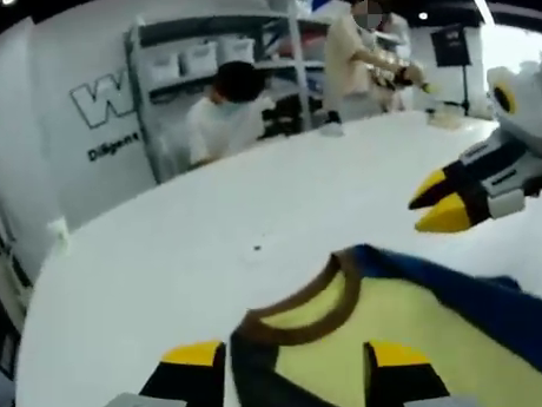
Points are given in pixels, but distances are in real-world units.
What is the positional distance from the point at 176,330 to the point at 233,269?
0.116m

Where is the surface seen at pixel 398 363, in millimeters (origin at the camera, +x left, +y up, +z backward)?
(-49, -62, -74)

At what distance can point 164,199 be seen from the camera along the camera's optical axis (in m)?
0.651

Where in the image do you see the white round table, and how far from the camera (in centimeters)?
[218, 234], 42.5 centimeters

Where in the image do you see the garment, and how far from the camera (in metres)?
(442, 350), 0.154 metres

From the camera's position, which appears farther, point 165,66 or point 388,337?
point 165,66

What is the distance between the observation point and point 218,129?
1.182 meters

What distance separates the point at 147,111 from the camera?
161.7 cm

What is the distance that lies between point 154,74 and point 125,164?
2.988 ft

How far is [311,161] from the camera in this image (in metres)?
0.704

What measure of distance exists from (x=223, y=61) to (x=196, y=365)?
7.463ft

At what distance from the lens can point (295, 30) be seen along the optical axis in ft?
6.889

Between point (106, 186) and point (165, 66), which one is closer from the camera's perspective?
point (165, 66)

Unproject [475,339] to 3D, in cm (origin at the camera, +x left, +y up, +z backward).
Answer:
(-18.9, -12.1, -14.9)

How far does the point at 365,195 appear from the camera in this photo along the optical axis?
45.6 centimetres

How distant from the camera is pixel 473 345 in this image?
14.5cm

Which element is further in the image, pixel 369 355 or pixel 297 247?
pixel 297 247

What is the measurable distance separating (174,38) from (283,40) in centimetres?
129.9

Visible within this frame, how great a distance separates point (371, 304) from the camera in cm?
22.5
